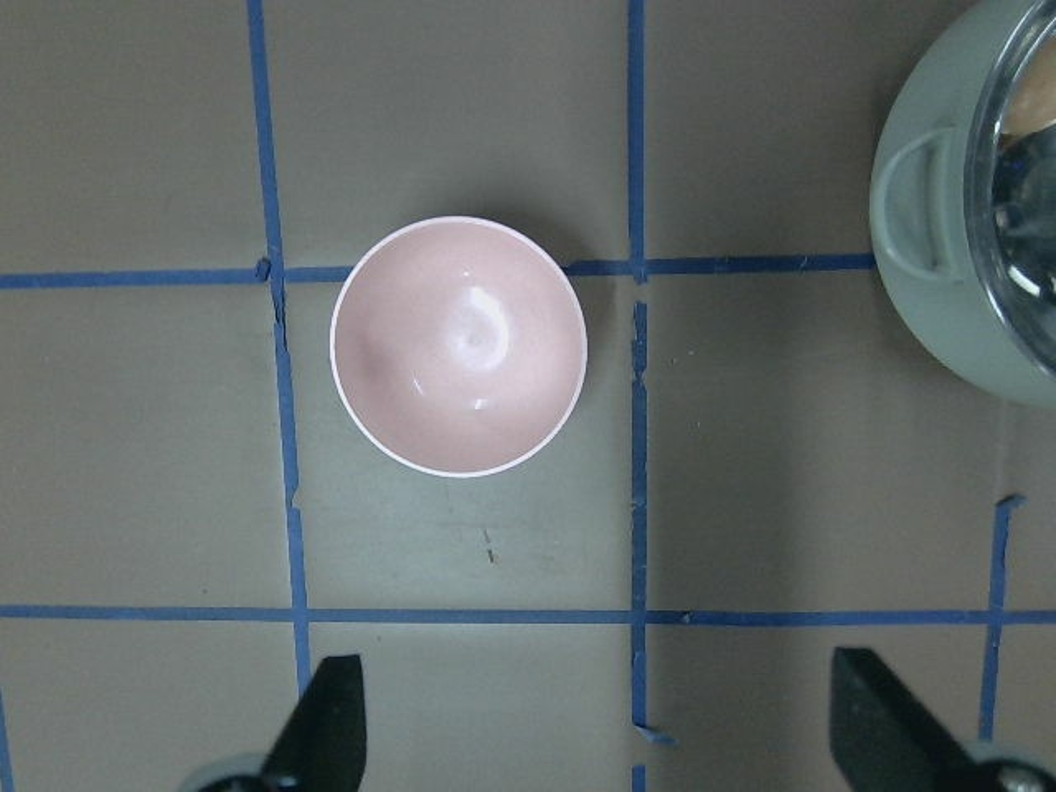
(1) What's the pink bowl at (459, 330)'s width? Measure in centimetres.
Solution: 14.6 centimetres
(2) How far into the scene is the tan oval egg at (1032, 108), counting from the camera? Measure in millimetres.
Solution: 401 millimetres
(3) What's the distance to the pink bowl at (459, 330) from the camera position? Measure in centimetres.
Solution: 49.9 centimetres
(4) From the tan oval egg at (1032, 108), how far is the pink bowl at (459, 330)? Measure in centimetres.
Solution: 34.4 centimetres
